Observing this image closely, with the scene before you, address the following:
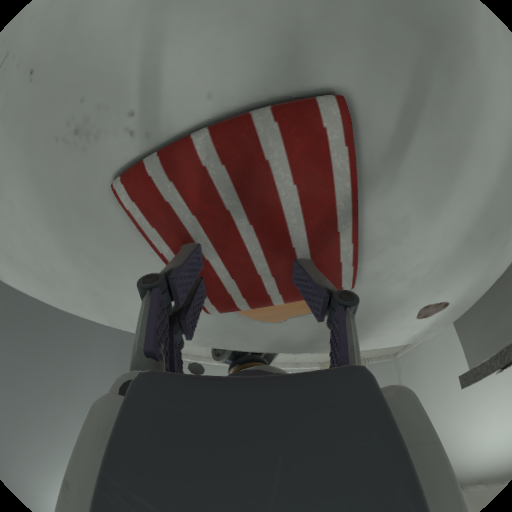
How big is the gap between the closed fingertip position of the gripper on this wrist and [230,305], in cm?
7.1

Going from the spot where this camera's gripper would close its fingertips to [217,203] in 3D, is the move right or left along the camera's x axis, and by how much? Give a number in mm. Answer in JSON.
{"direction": "left", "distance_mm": 20}

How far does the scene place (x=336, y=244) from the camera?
0.460 ft

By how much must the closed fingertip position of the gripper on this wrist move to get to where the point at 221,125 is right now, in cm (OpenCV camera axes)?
(-1.4, -8.3, -4.3)

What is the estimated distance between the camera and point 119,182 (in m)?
0.107

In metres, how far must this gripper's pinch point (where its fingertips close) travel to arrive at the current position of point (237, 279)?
0.041

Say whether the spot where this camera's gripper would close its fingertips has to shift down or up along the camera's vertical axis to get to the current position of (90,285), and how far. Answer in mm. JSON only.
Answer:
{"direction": "down", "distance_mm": 22}

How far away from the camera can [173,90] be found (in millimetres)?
77

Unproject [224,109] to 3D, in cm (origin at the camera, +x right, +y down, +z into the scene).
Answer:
(-1.6, -7.6, 8.7)

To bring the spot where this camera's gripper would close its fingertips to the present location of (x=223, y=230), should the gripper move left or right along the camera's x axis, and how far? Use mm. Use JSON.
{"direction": "left", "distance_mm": 18}

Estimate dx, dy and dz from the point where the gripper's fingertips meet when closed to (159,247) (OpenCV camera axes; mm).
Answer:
(-71, -23, 14)

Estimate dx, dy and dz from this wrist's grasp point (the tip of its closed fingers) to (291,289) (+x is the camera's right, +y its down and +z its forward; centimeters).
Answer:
(3.5, 1.3, 4.4)

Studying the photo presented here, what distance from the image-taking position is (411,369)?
2.290 m

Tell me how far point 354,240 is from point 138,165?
0.152 meters

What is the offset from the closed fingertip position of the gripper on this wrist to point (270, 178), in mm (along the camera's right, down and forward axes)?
(12, -60, -24)

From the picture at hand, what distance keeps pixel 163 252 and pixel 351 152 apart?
146 millimetres

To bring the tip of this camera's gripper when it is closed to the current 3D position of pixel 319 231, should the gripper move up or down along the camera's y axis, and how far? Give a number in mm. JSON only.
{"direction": "up", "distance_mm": 33}

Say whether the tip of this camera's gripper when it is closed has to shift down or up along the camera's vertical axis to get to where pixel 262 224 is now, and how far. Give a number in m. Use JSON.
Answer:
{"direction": "up", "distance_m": 0.037}

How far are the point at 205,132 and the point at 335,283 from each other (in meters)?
0.152

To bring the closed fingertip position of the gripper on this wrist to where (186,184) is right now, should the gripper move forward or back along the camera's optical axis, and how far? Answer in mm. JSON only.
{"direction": "back", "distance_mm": 21}
